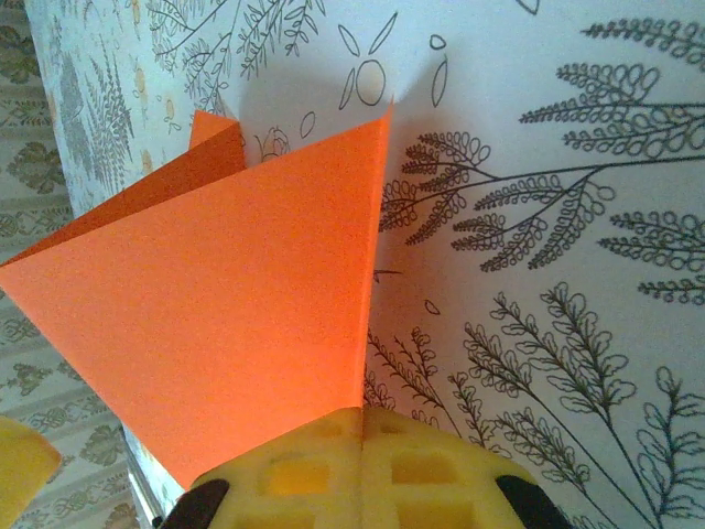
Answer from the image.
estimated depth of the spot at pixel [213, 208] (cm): 8.4
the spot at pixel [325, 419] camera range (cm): 8.4
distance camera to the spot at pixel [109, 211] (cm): 9.9
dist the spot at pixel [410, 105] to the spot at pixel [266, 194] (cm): 3.3
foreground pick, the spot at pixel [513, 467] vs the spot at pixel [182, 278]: spot at pixel [513, 467]
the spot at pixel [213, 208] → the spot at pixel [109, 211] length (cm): 3.3
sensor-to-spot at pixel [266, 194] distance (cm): 8.3
